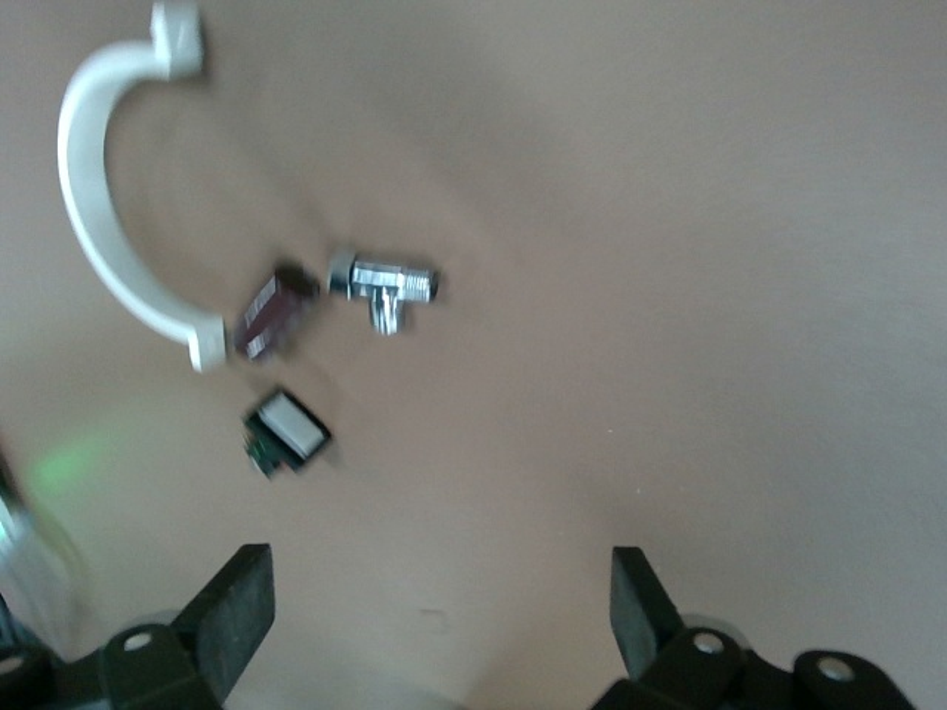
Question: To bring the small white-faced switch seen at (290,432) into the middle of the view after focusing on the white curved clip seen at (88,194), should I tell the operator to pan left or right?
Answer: right

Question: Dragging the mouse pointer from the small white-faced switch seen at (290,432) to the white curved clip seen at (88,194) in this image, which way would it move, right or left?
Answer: left

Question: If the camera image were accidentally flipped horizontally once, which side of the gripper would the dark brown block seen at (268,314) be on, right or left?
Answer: right

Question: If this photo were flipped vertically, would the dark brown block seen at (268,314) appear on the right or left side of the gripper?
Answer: left

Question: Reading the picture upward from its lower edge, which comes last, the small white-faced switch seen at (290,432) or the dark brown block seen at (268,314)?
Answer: the dark brown block

